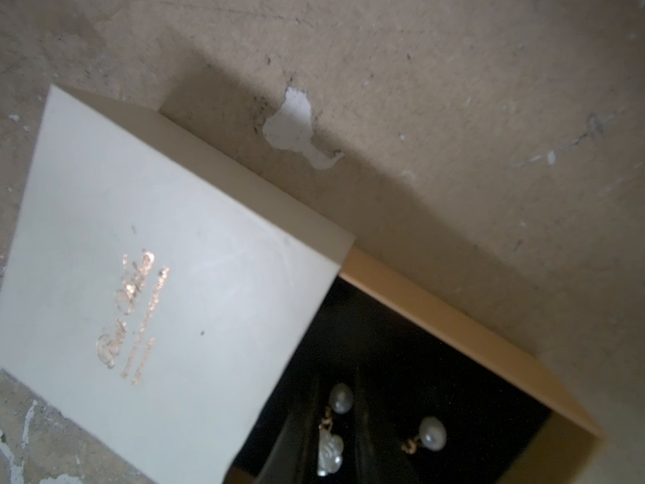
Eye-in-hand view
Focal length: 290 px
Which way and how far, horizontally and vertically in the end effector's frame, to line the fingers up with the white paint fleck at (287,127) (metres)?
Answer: Move the gripper 0.019 m to the left and 0.071 m up.
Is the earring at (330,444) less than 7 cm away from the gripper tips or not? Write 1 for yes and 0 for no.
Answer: 1
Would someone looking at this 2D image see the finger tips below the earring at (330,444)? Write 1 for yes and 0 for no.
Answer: 0.
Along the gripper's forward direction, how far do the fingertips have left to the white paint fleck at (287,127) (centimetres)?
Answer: 4.6 cm.
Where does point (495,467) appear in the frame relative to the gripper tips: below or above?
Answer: Point (495,467) appears below the gripper tips in the frame.
